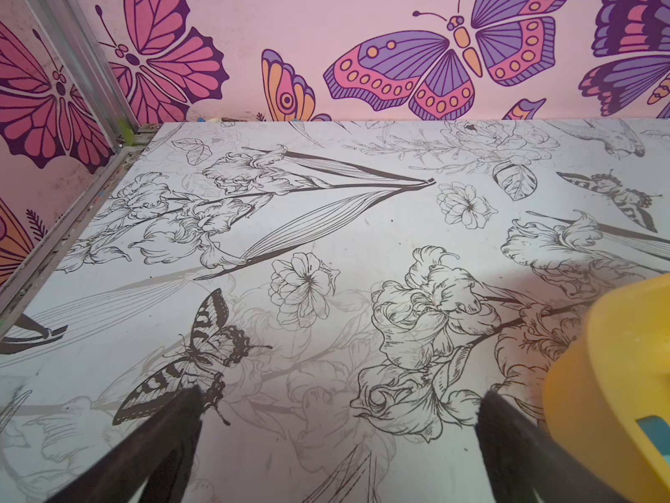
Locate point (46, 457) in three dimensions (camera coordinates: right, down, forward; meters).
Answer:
(-0.160, 0.107, 0.164)

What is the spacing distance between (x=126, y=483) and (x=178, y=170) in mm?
326

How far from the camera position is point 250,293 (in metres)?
0.224

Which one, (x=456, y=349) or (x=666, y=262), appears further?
(x=666, y=262)

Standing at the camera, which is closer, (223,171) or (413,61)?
(223,171)

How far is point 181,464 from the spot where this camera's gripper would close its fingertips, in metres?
0.052

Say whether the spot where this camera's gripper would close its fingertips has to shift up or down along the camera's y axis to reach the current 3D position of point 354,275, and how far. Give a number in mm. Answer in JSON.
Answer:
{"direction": "up", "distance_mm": 31}

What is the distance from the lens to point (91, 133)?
0.403 meters

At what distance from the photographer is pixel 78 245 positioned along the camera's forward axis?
0.266 meters

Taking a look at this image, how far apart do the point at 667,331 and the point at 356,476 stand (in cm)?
20.7

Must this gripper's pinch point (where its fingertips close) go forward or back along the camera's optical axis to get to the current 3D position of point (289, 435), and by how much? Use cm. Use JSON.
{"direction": "forward", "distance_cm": 6.9}

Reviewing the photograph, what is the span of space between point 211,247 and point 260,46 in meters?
0.268

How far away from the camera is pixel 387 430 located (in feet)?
0.536

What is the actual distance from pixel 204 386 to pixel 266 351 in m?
0.041

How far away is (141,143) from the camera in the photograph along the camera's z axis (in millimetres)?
421

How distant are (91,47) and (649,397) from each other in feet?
2.121

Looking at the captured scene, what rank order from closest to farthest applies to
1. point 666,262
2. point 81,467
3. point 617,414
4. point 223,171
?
point 617,414
point 81,467
point 666,262
point 223,171

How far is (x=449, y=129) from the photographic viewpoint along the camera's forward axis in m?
0.366

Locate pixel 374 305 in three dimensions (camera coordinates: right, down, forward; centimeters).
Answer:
(3.0, 3.8, 21.1)

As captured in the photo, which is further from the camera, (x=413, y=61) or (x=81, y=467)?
(x=413, y=61)

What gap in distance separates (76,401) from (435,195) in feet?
1.035

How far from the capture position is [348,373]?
0.601 feet

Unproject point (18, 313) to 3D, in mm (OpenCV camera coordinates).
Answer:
(-240, 44, 224)

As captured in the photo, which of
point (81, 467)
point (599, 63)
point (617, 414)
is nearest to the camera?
point (617, 414)

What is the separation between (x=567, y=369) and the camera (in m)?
0.143

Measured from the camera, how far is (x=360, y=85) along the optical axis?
1.252 feet

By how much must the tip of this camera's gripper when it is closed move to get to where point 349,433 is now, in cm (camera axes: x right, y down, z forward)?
(0.4, 4.9, 6.8)
